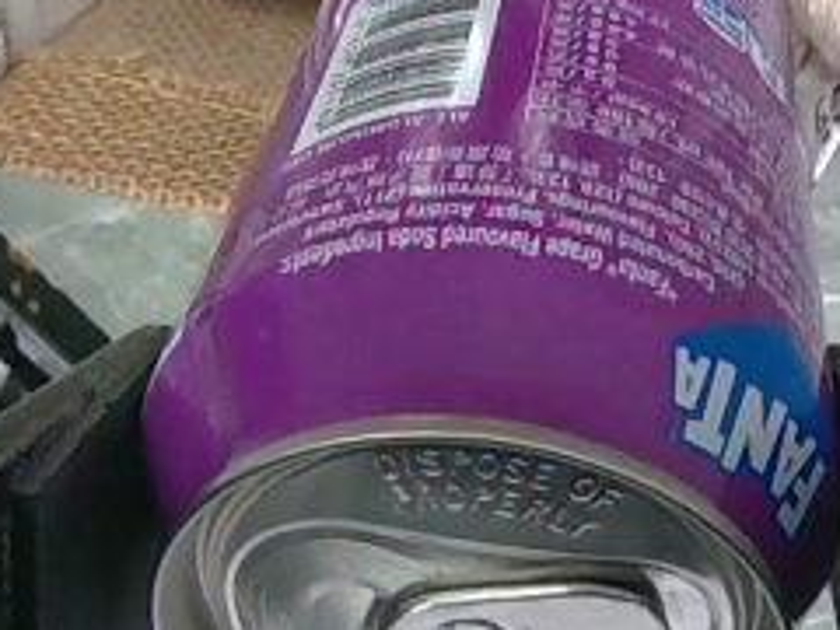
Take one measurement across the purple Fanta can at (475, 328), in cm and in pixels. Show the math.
Actual span ≈ 5.8 cm
Edge pixels: (169, 341), (819, 314)
Apparent span = √((819 - 169)² + (341 - 314)²) = 651 px
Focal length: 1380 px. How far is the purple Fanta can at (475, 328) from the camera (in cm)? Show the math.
Distance = focal length · actual span / apparent span = 1380 · 5.8 / 651 = 12.3 cm
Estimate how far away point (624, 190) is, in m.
0.118
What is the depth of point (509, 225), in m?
0.112
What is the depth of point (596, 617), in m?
0.113
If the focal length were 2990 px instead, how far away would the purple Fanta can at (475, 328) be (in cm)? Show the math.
Distance = focal length · actual span / apparent span = 2990 · 5.8 / 651 = 26.6 cm
